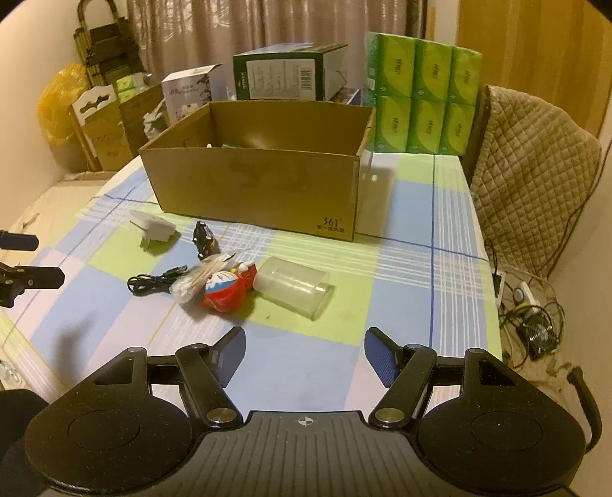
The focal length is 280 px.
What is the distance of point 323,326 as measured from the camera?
0.983 feet

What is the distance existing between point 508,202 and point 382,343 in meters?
0.760

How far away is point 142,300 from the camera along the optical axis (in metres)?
0.326

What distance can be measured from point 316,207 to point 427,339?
20.7cm

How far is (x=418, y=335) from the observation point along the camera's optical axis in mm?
285

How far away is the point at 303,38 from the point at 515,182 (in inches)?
50.11

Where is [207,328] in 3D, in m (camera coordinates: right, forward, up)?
(-0.109, 0.300, -0.071)

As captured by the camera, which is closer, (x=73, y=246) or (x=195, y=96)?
(x=73, y=246)

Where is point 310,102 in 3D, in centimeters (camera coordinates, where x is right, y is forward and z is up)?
(0.9, 44.6, 28.6)

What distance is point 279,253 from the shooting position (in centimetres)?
37.9

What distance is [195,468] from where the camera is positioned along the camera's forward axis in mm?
39

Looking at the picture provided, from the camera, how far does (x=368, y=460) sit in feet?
0.143

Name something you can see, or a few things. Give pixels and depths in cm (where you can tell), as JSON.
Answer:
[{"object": "red Doraemon toy", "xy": [230, 291], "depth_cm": 28.6}, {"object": "open cardboard box", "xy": [260, 187], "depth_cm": 35.8}, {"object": "white plug adapter", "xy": [153, 229], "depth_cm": 36.2}, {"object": "black cable", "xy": [153, 283]}, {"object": "quilted chair", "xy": [536, 172], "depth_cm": 54.5}, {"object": "black toy car", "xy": [205, 239], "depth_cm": 36.6}]

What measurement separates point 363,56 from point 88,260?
1.467 metres

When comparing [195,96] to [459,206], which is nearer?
[459,206]

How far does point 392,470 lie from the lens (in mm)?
40

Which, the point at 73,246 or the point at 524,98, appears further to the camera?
the point at 524,98

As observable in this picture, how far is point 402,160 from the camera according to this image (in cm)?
54.7
